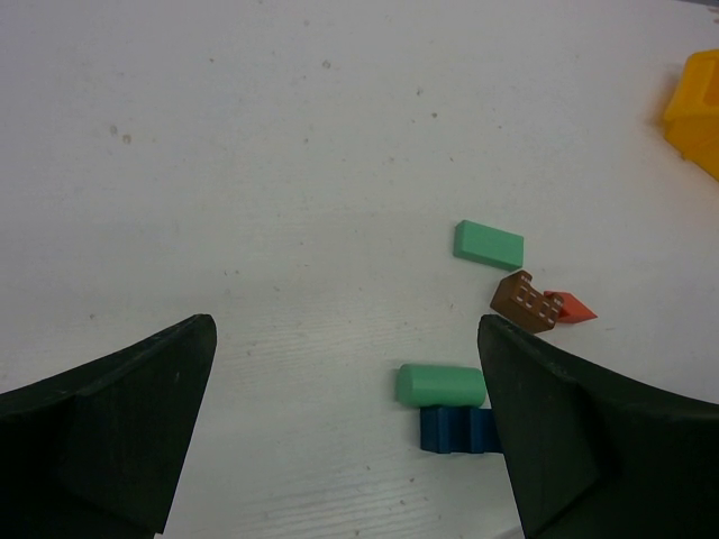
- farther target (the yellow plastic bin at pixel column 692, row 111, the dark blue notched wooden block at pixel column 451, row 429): the yellow plastic bin
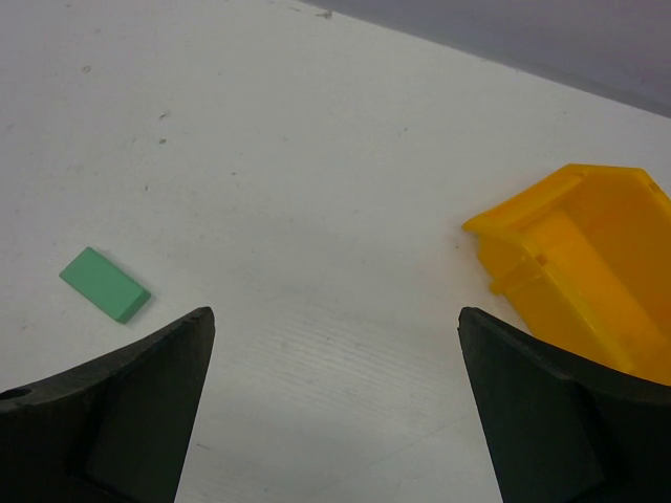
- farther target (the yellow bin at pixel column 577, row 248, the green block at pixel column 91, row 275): the yellow bin
